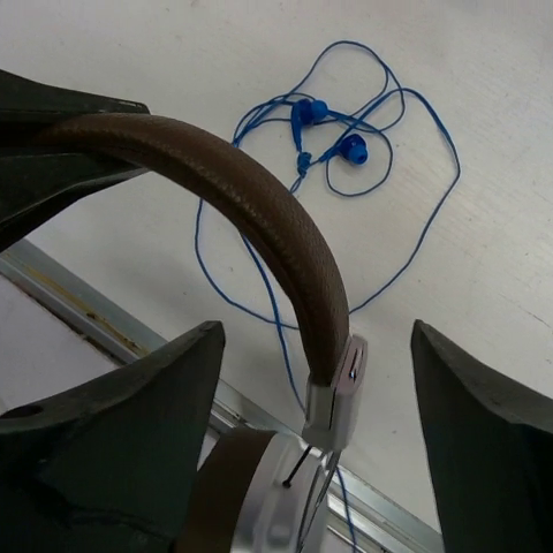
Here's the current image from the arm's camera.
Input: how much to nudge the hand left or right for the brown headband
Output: That's 2.7 centimetres left.
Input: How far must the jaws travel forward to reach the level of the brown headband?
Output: 1.2 centimetres from the fingertips.
